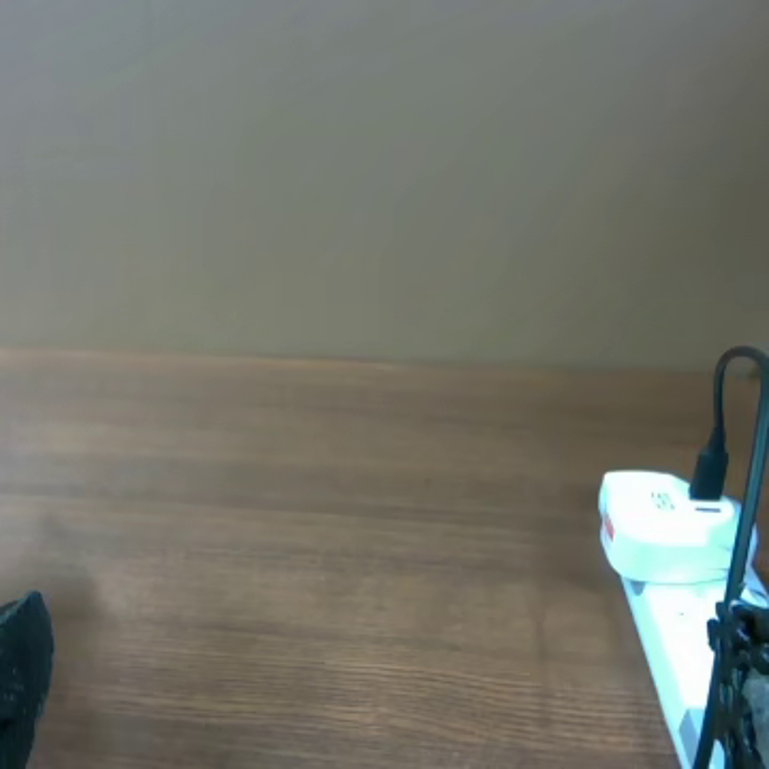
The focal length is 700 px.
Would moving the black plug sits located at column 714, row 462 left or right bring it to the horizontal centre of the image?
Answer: left
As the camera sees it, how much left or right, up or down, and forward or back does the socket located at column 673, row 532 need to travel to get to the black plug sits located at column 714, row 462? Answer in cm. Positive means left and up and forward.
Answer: [-2, +3, +1]
